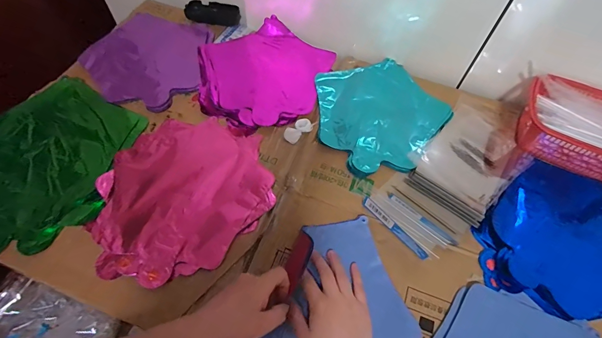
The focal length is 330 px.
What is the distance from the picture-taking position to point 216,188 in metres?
0.50

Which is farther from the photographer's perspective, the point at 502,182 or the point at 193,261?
the point at 502,182

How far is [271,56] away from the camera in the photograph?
658 millimetres

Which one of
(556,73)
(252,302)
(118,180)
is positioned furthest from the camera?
(556,73)

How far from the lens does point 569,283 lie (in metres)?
0.45

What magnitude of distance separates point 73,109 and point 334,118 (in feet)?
1.47

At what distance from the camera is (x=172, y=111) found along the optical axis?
0.58 m

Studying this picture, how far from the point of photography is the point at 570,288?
17.38 inches

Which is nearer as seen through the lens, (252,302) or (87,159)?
(252,302)

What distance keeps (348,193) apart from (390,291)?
15.0 cm

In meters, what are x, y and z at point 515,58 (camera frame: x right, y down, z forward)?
(0.379, -0.196, 0.587)

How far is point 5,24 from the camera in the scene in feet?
2.74

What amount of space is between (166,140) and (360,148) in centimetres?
31.8

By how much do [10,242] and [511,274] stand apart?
68.0cm

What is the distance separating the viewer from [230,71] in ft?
2.05

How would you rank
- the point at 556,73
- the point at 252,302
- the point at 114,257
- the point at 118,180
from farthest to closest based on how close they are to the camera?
the point at 556,73 → the point at 118,180 → the point at 114,257 → the point at 252,302

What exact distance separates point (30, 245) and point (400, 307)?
50.4 cm

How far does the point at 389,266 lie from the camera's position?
0.46m

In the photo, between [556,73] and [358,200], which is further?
[556,73]

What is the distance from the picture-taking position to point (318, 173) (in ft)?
1.74

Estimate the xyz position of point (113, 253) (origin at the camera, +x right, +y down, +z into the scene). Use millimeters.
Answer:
(-246, 111, 435)

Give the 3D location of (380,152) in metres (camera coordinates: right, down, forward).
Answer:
(0.130, -0.027, 0.544)

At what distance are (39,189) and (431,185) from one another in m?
0.59
